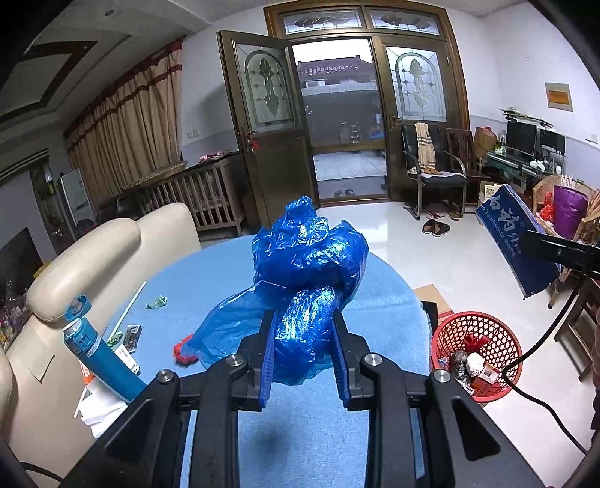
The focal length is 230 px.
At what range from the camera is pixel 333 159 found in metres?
2.732

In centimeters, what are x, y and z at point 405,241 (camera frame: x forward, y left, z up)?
(184.4, -92.5, 14.4)

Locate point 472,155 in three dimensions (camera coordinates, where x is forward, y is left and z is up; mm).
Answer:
(2026, -2131, 1249)

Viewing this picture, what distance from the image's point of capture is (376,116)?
2310 mm

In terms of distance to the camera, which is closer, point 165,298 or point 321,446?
point 321,446

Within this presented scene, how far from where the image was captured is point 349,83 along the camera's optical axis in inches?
85.03

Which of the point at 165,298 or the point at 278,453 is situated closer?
the point at 278,453

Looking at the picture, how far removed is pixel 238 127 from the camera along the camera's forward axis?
165.7cm

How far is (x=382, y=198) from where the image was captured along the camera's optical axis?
274.5cm

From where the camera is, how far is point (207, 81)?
2.015m

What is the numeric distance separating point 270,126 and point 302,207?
2.141 m

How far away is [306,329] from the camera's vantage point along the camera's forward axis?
10.7cm

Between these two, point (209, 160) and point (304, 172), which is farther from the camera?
point (304, 172)

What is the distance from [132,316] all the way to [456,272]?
6.058 ft

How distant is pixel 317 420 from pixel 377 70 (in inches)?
116.75

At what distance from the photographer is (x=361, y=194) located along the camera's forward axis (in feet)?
9.602

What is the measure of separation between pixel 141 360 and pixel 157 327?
112 mm

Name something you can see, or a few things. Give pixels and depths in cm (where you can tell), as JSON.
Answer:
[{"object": "thin white straw", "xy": [129, 306], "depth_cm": 60.8}, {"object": "small crumpled red wrapper", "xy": [183, 354]}, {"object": "bench", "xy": [210, 277], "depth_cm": 68.9}, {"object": "twisted green wrapper", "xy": [157, 302], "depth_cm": 60.2}, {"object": "teal cylindrical bottle", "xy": [99, 360]}, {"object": "crumpled blue plastic bag", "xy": [307, 270], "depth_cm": 12.1}]
